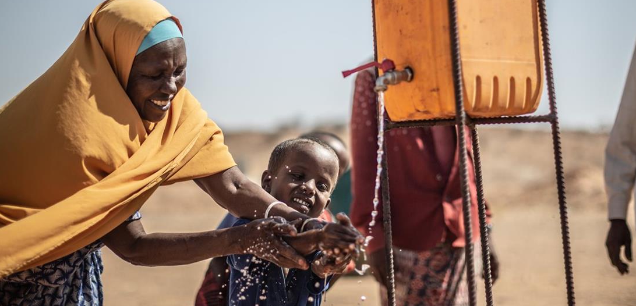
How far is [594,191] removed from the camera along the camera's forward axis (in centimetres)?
1755

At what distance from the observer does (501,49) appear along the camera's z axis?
2.58 metres

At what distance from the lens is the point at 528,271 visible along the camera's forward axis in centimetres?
1002

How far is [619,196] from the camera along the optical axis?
4080 millimetres

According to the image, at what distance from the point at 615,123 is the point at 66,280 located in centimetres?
297

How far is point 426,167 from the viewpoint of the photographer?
4.18m

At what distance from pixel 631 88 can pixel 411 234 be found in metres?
1.48

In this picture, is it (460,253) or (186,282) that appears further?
(186,282)

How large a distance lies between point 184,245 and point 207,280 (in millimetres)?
977

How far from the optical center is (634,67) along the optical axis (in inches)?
159

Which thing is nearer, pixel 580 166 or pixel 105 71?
pixel 105 71

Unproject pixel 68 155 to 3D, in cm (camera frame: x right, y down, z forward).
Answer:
(-86, 1, 261)

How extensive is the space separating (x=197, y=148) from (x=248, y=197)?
28 centimetres

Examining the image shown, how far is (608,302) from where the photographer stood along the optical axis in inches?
301

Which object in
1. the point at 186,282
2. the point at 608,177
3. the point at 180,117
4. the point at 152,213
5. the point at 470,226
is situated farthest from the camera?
the point at 152,213

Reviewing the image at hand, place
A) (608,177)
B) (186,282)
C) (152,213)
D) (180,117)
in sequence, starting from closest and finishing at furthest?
(180,117) < (608,177) < (186,282) < (152,213)

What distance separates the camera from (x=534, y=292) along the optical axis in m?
8.54

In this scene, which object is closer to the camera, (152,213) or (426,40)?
(426,40)

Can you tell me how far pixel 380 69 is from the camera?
270cm

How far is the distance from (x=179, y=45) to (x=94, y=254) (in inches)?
34.2

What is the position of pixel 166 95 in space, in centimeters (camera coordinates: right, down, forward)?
(-57, -22, 279)

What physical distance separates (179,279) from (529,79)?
828 centimetres

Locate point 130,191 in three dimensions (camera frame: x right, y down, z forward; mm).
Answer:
(-657, 134, 2632)
